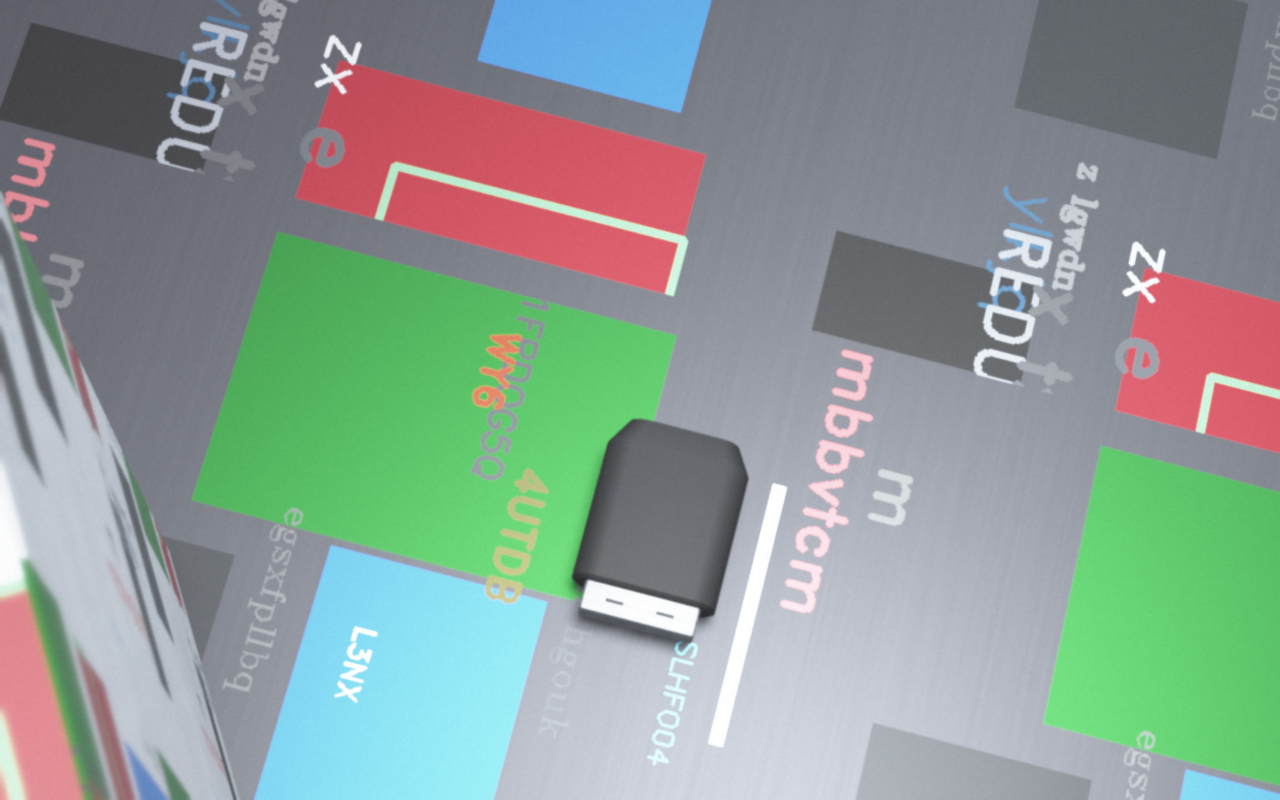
(1) How far from the camera would you say the plug at [660, 529] is?
a: 21.8 inches
b: 14.5 inches
Solution: a: 21.8 inches
(2) Let me know whether the surface at [1137, 46] is farther from the camera than 40 inches.
a: Yes
b: No
Solution: b: No
(3) does the surface at [608, 618] sit further than 30 inches away from the lens
a: Yes
b: No
Solution: b: No
(4) is the camera less than 39 inches away from the surface at [298, 7]
a: No
b: Yes
Solution: b: Yes
(5) Please estimate how far the plug at [660, 529] lies from the surface at [298, 7].
a: 2.5 inches
b: 5.9 inches
c: 3.9 inches
Solution: b: 5.9 inches
(6) Report the point-to-point distance between the surface at [1137, 46] and the surface at [20, 783].
a: 8.8 inches
b: 59.9 inches
c: 16.6 inches
d: 31.5 inches
Solution: c: 16.6 inches
